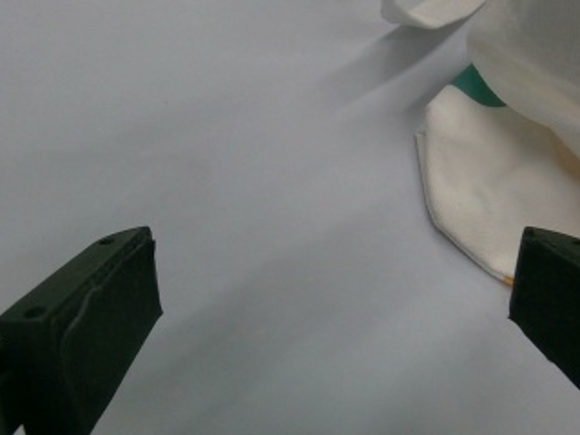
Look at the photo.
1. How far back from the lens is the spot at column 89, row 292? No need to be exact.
66 mm
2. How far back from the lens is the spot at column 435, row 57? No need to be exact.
192 mm
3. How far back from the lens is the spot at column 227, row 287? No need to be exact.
135 mm
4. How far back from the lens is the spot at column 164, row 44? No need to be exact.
178 mm
